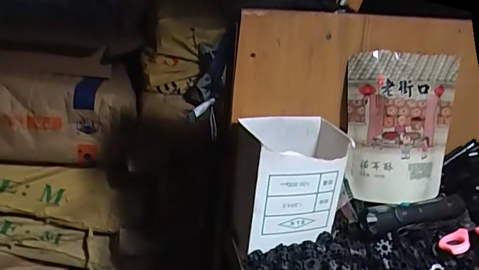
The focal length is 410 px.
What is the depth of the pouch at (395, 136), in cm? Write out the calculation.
Endpoints: (402, 52), (402, 203)
True span ≈ 19.3 cm
Apparent span = 203 − 52 = 151 px
Distance = focal length × true span ÷ apparent span = 410 × 19.3 ÷ 151 = 52.4 cm
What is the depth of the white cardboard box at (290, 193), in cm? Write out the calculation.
Endpoints: (290, 116), (290, 244)
True span ≈ 16.1 cm
Apparent span = 244 − 116 = 128 px
Distance = focal length × true span ÷ apparent span = 410 × 16.1 ÷ 128 = 51.6 cm
